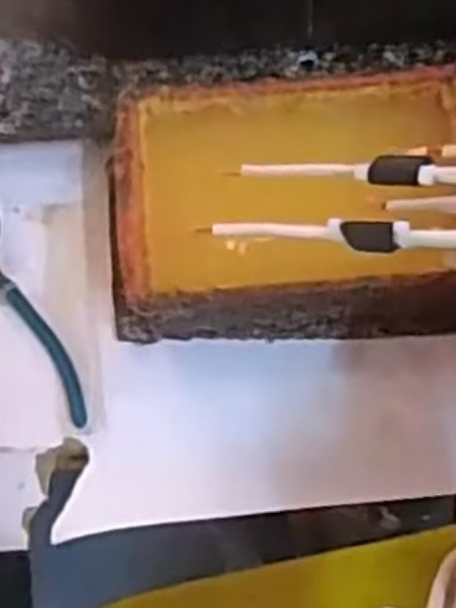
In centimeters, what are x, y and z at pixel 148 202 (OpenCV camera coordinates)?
(-4.2, -5.4, 54.2)

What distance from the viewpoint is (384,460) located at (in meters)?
0.548

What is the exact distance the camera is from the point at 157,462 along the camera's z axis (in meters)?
0.551

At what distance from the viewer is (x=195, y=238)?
0.534 meters

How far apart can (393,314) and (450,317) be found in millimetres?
36

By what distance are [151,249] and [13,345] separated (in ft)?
0.359

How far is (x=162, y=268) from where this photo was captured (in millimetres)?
527

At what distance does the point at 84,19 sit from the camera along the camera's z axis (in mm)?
636

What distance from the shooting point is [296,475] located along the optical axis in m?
0.549

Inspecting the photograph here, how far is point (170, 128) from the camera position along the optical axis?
0.560m

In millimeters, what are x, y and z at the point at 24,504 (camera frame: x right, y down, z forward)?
(-114, 113, 561)

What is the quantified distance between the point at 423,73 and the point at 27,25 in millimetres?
256

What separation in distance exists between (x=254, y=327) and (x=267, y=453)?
7.3 cm

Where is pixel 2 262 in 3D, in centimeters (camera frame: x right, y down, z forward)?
(-13.2, -2.4, 59.6)

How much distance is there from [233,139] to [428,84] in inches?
4.53

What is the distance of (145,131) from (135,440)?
0.563ft

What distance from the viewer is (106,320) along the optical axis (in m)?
0.582

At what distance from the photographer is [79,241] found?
604 millimetres
